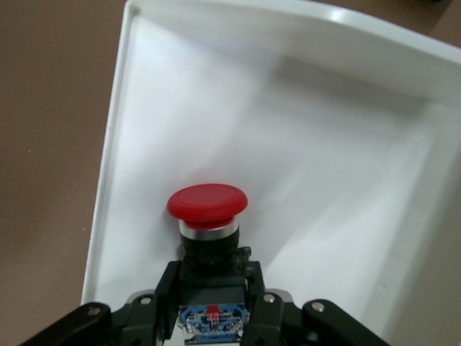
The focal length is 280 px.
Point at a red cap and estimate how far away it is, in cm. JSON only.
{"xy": [205, 205], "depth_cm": 12.5}
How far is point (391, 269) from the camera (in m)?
0.188
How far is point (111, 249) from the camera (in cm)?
14.8
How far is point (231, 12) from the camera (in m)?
0.109
